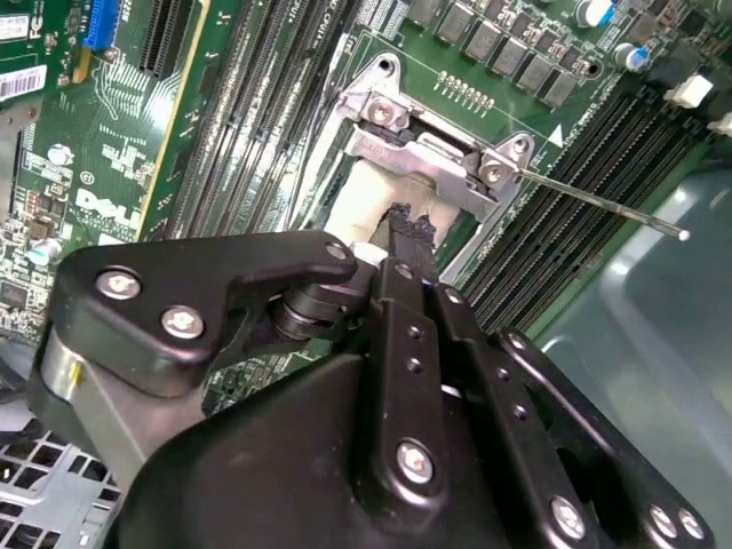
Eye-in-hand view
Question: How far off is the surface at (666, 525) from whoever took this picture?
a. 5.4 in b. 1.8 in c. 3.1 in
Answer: c

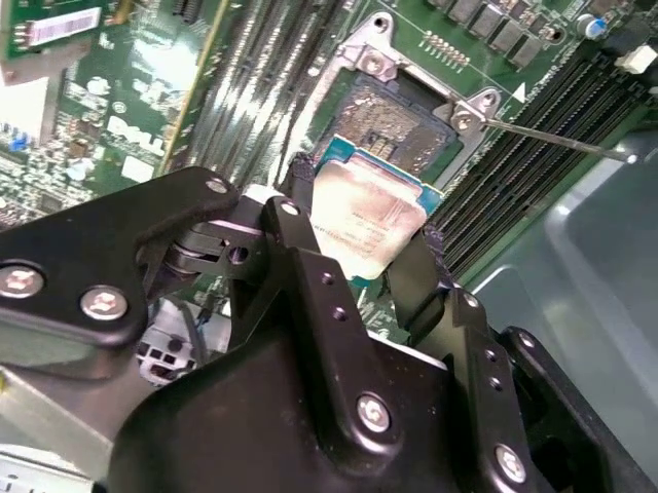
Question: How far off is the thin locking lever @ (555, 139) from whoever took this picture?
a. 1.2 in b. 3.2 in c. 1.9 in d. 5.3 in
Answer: d

